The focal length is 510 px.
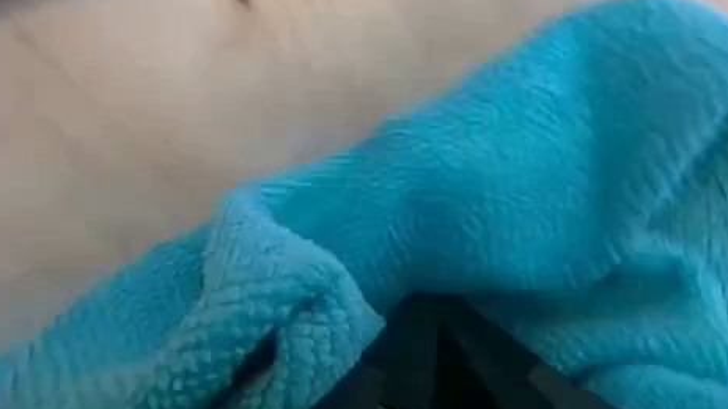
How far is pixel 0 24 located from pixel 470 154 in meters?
0.10

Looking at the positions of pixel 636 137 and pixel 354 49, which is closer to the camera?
pixel 636 137

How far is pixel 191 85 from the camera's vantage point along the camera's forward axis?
12.3 cm

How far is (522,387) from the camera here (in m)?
0.06

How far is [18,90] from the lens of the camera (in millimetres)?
114

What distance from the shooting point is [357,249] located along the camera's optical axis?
0.341 feet

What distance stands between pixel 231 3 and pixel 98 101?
0.125 feet

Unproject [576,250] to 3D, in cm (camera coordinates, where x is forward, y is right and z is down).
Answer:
(10.8, 4.6, 1.0)

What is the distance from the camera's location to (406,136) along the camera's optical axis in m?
0.11

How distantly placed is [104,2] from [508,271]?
0.11 m

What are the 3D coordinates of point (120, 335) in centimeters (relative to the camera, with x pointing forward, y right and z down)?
(9.8, -4.6, 2.5)

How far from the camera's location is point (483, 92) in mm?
117

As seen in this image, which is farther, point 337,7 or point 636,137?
point 337,7

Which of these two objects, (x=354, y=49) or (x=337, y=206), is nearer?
(x=337, y=206)

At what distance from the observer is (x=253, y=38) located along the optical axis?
12.6 cm

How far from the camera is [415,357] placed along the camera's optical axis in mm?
72

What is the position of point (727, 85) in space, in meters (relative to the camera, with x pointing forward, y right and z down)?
(0.109, 0.081, -0.026)

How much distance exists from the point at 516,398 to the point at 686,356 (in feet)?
0.20

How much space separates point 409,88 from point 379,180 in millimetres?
42

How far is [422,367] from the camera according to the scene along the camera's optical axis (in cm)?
6.9
